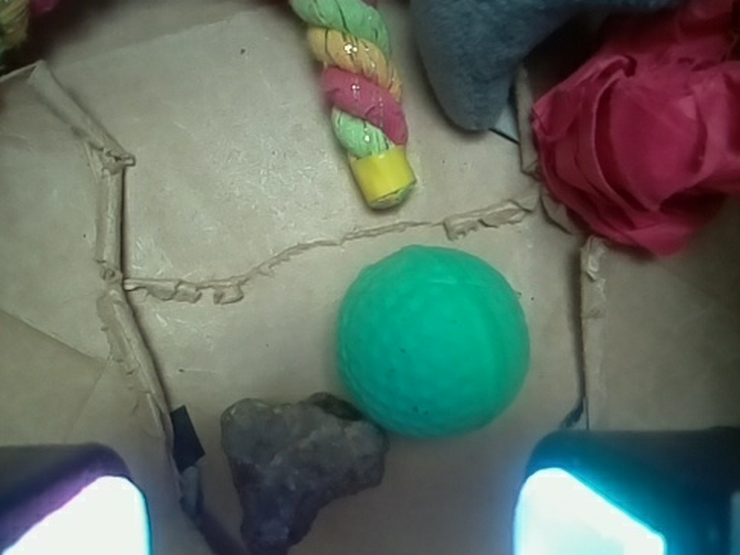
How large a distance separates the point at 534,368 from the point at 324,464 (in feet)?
0.198

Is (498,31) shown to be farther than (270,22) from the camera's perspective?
No

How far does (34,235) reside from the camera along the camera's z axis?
11.2 cm

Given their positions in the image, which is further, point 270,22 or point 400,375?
point 270,22

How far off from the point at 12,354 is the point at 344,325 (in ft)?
0.265

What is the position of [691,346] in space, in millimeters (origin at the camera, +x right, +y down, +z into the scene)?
(84, 18, 134)

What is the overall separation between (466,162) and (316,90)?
0.134 ft

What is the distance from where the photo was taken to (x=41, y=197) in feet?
0.372

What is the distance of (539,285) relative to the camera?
0.426 ft

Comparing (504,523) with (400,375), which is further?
(504,523)

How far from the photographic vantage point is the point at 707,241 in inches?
5.35

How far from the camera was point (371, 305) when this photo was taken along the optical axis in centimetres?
10.2

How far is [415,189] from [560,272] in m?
0.042

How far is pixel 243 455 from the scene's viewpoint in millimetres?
97

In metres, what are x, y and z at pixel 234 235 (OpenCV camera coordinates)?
(-0.033, -0.010, 0.120)

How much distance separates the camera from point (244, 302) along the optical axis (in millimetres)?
120

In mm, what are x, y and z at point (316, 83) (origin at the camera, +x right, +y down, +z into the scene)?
(-13, -48, 124)

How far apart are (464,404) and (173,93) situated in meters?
0.098

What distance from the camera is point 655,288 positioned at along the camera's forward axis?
0.133 m

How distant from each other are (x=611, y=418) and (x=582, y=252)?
0.141 ft

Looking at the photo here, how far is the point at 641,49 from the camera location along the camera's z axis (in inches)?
3.89
